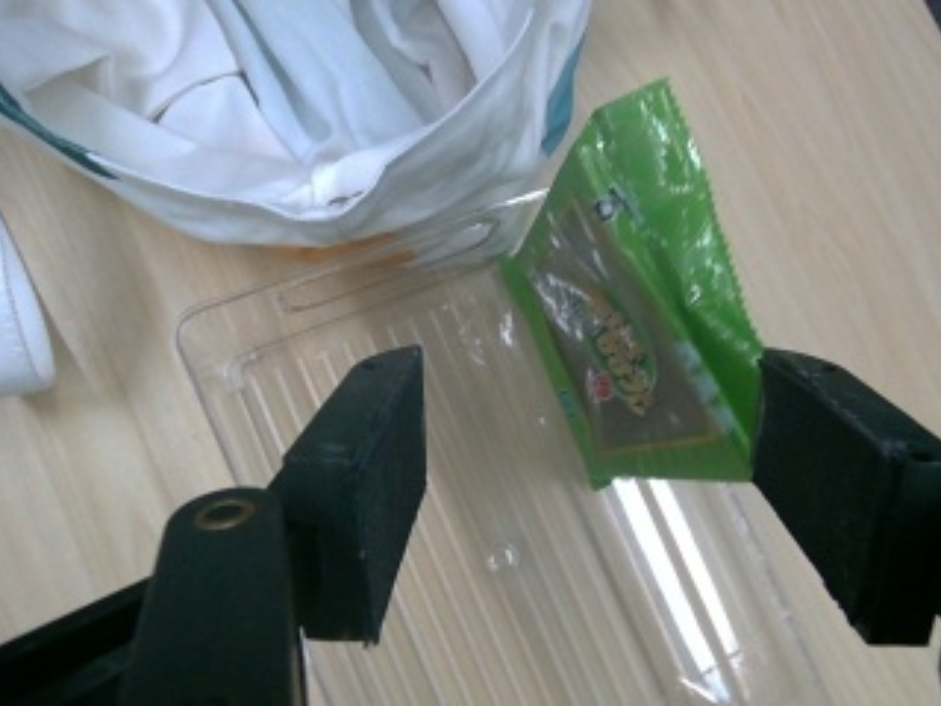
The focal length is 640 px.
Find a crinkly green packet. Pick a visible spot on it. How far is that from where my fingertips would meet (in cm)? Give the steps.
Where the fingertips would meet: pixel (584, 389), depth ≈ 11.2 cm
Crinkly green packet: pixel (619, 272), depth ≈ 18.8 cm
Ahead = object depth - fingertip depth = 18.8 - 11.2 = 7.6 cm
Right of the fingertips ≈ 1.6 cm
Down from the fingertips ≈ -3.0 cm
Total distance = √(ahead² + right² + down²) = √(7.6² + 1.6² + (-3.0)²) = 8.3 cm
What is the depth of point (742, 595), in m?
0.312
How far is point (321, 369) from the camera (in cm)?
28.3
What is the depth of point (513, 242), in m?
0.303
